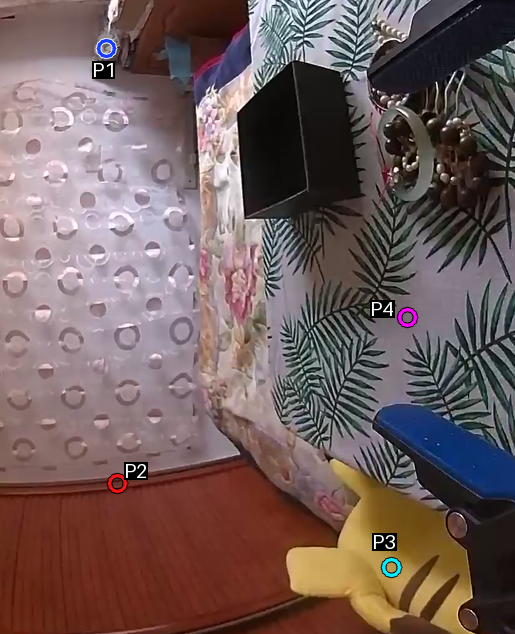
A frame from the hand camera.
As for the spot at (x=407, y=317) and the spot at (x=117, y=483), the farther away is the spot at (x=117, y=483).
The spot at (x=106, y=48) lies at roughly 1.687 m from the camera.
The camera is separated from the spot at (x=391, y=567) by 0.459 m.
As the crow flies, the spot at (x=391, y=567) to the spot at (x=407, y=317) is 0.418 m.
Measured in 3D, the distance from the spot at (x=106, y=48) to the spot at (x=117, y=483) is 2.175 m.
